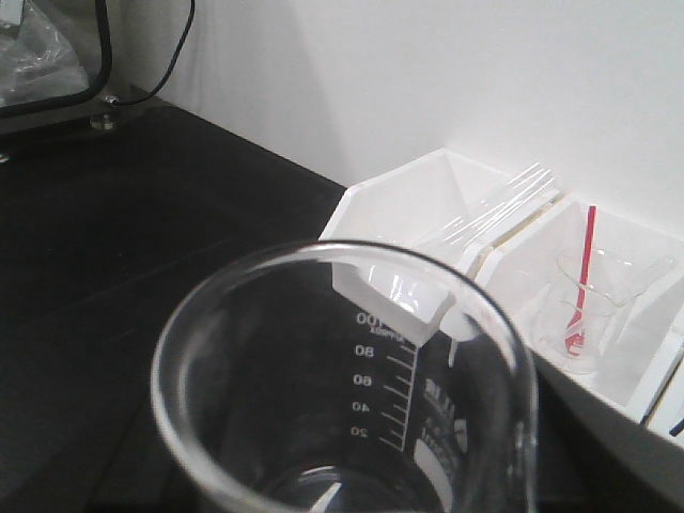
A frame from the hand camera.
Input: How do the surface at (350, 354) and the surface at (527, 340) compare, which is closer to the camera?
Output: The surface at (350, 354)
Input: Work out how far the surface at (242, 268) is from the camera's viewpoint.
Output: 108 mm
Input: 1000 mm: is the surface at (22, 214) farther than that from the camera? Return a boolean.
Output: False
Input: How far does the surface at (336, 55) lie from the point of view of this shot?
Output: 722 mm
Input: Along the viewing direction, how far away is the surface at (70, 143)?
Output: 858 mm
